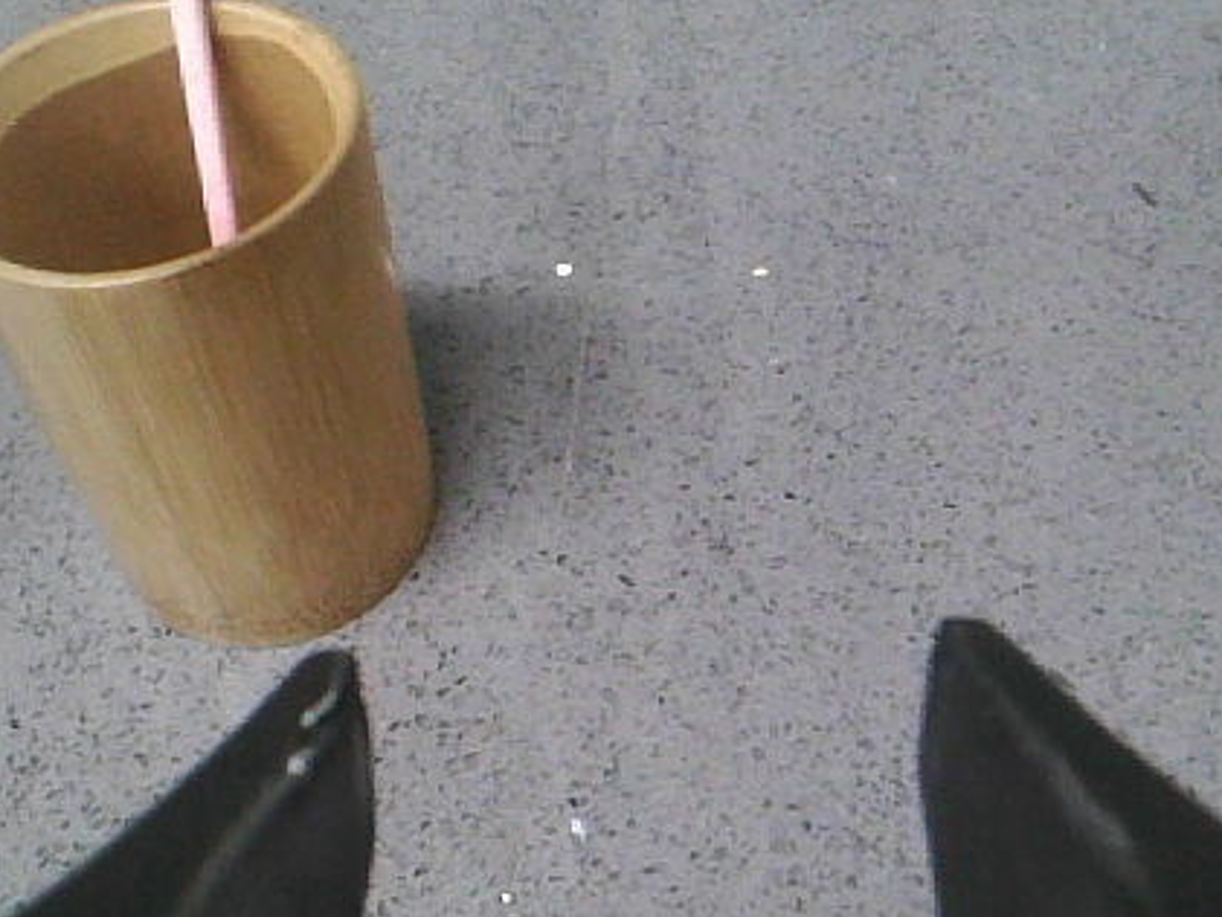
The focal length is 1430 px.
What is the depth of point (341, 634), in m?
0.341
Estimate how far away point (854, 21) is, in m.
0.499
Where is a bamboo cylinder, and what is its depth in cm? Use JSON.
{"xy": [195, 343], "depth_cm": 25.3}
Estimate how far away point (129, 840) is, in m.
0.084
